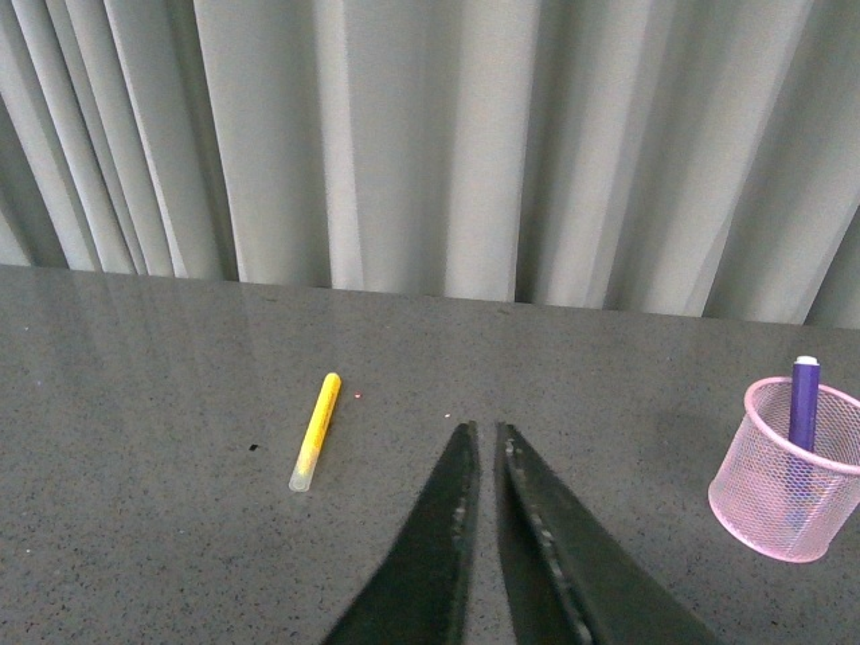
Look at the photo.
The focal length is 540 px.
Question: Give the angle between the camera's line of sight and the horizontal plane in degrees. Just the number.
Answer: 30

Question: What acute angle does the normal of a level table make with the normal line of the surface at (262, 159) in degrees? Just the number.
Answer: 84

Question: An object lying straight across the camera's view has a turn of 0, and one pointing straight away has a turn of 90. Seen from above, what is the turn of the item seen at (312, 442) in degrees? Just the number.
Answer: 86

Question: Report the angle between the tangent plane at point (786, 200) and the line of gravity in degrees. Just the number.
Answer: 3

